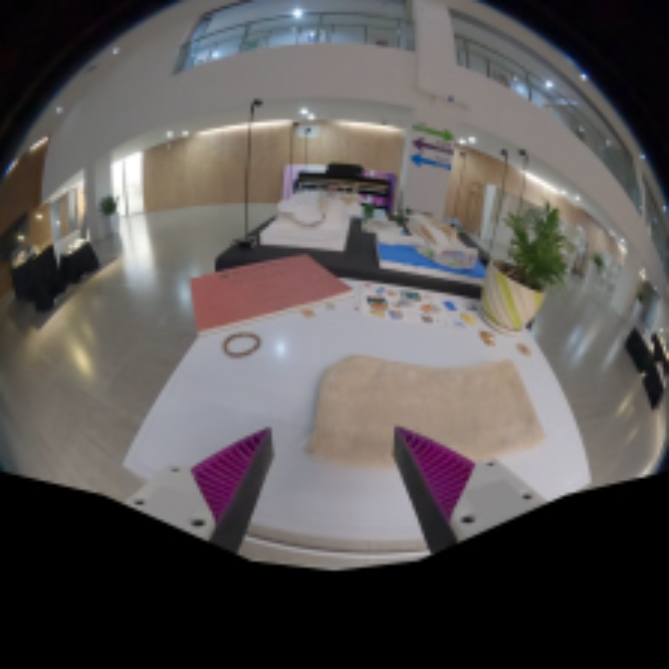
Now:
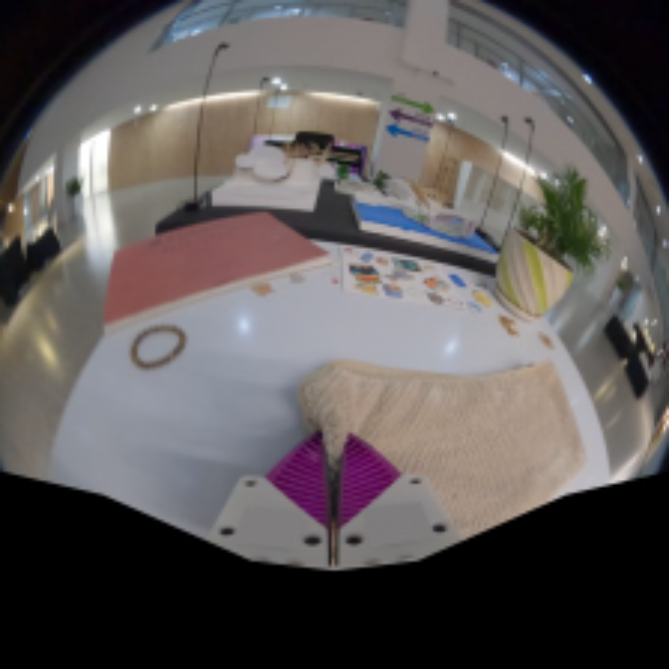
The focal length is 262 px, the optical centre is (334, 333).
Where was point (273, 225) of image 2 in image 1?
[312, 267]
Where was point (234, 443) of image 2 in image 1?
[292, 394]
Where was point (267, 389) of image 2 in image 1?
[311, 368]
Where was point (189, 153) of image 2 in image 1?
[225, 181]
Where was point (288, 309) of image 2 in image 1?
[324, 325]
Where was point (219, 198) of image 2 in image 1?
[266, 239]
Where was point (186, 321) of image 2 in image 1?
[260, 330]
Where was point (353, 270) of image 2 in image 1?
[369, 300]
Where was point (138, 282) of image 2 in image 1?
[219, 304]
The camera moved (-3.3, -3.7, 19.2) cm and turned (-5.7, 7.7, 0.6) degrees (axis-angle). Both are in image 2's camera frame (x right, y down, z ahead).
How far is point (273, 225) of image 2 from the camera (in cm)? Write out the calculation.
In image 1: (312, 267)
Lens distortion: too large to triangulate
Depth by eye ~ 50.3 cm
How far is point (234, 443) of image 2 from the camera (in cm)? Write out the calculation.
In image 1: (292, 394)
Lens distortion: too large to triangulate
Depth by eye ~ 19.3 cm
